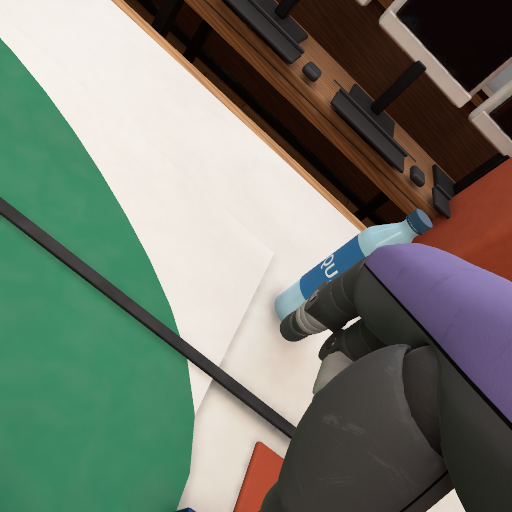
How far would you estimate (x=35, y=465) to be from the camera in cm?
38.4

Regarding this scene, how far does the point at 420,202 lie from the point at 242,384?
1563 mm

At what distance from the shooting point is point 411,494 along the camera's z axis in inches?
2.90

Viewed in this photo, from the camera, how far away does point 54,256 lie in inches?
20.20

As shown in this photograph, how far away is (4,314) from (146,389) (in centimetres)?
18.2

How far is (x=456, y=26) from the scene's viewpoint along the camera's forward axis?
1.736 meters

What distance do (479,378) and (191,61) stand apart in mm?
2743

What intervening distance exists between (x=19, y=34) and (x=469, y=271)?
85.9cm

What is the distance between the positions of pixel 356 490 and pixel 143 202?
2.081 feet

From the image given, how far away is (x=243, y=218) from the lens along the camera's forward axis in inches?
32.25

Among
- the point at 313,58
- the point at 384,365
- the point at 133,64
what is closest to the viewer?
the point at 384,365

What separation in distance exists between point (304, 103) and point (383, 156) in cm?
44.0

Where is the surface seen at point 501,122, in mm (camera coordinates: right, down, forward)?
(1162, -632, 1886)

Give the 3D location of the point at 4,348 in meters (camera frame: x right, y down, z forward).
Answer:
(-0.266, 0.098, 0.422)

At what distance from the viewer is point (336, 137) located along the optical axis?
176.7 cm

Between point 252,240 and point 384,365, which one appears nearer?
point 384,365

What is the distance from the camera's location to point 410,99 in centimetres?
280.9

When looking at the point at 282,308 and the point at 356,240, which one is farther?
the point at 282,308

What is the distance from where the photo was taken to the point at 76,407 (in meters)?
0.433

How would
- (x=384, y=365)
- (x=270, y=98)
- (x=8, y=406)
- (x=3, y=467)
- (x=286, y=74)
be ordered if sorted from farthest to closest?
(x=270, y=98)
(x=286, y=74)
(x=8, y=406)
(x=3, y=467)
(x=384, y=365)

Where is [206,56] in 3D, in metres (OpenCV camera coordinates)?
(-0.300, -1.210, 2.417)

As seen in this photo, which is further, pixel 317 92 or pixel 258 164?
pixel 317 92

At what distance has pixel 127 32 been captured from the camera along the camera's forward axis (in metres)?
0.940
